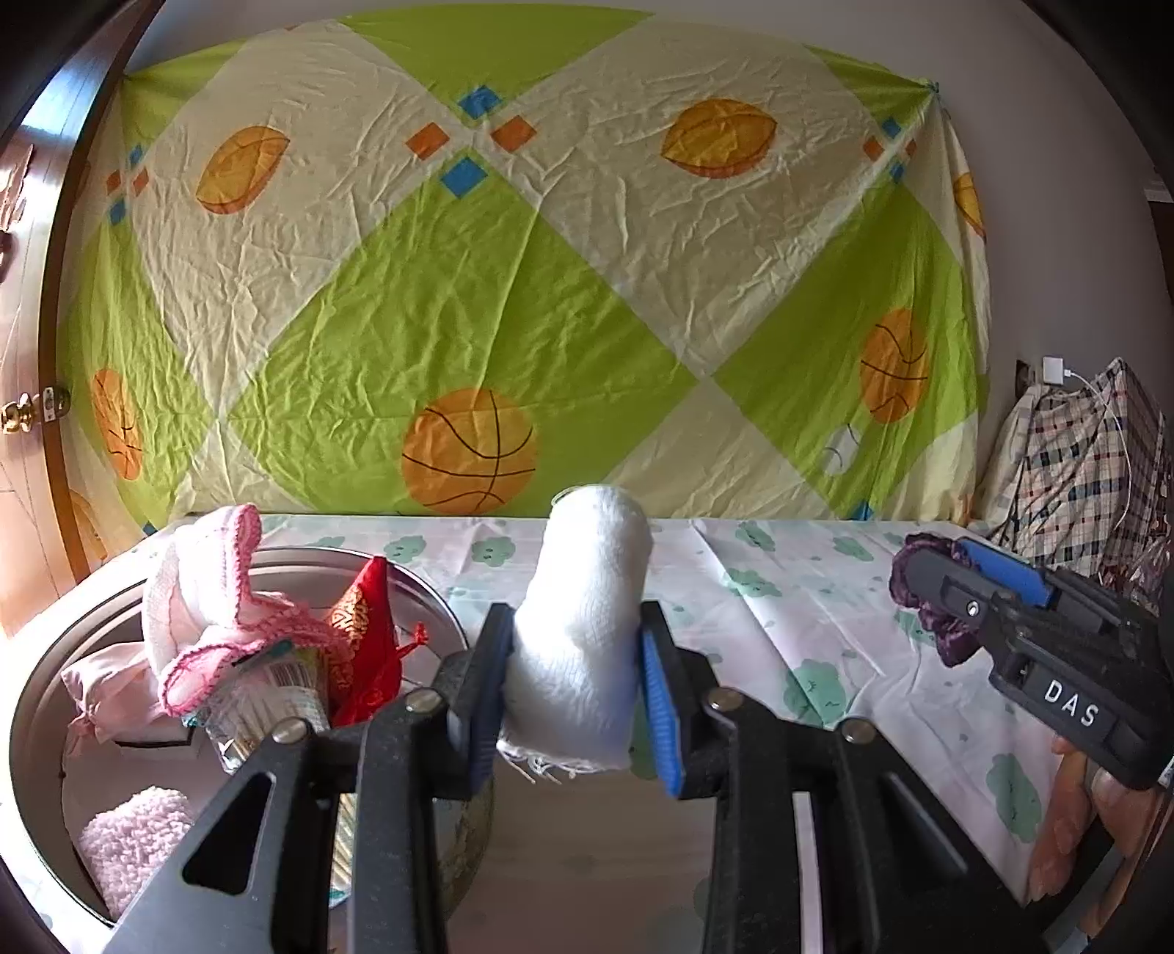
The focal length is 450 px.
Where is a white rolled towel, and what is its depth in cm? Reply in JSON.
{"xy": [588, 623], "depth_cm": 10.3}
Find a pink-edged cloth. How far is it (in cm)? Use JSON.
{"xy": [212, 602], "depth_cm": 14.5}
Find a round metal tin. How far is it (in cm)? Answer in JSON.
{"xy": [432, 599], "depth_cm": 21.3}
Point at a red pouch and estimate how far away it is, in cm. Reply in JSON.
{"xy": [367, 640], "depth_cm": 19.8}
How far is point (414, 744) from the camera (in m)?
0.065
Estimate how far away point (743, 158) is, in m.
0.363
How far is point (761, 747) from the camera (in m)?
0.063
